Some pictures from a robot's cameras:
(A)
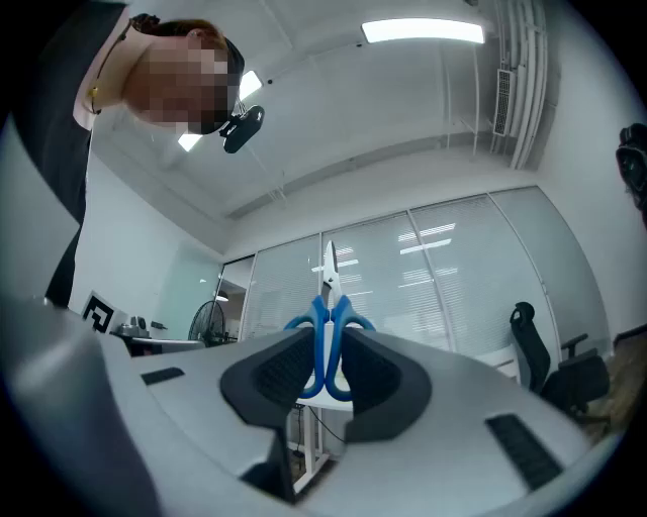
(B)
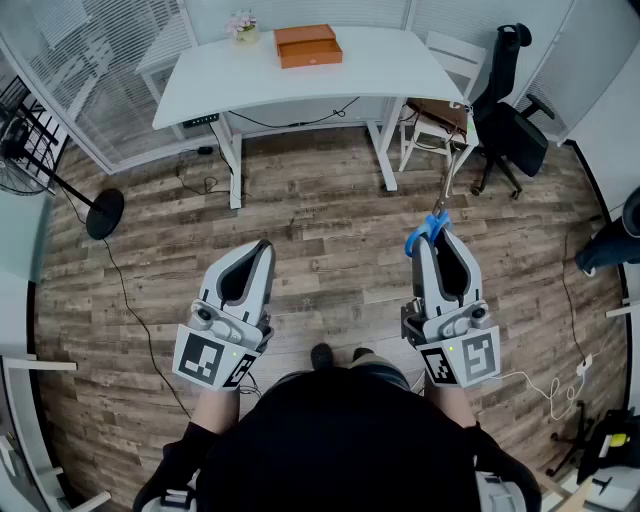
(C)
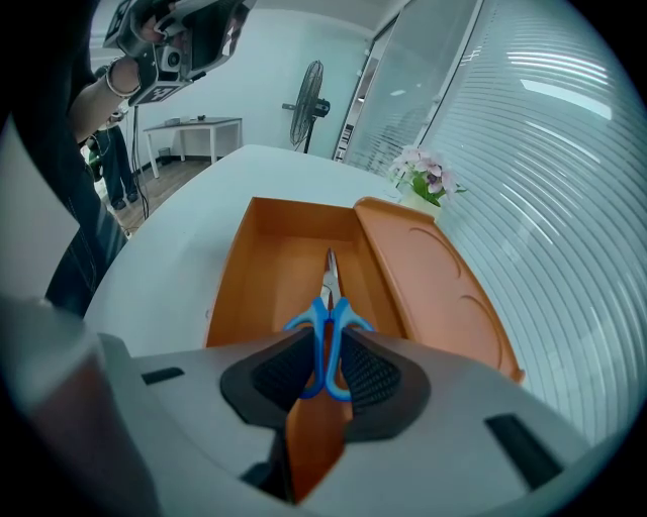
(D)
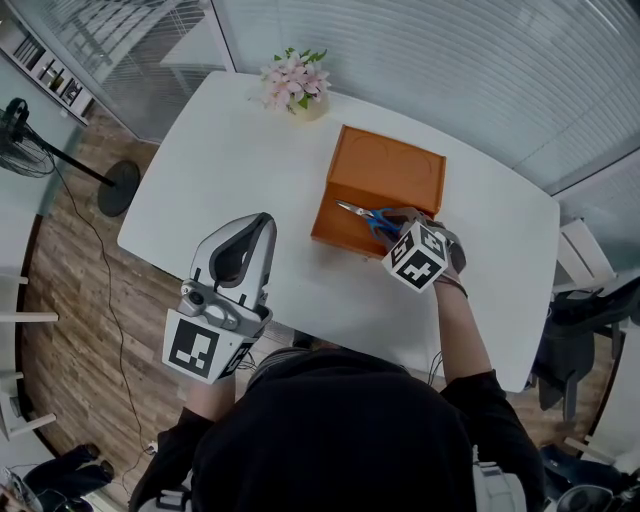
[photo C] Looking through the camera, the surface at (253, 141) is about 6.1 feet away.
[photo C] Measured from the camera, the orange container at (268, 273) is 0.5 feet away.
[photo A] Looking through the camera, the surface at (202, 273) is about 6.8 feet away.
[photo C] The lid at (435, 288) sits 0.4 feet from the camera.
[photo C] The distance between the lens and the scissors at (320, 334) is 0.3 feet.
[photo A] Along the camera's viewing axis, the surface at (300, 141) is 6.0 feet out.
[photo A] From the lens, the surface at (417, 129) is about 5.1 feet away.
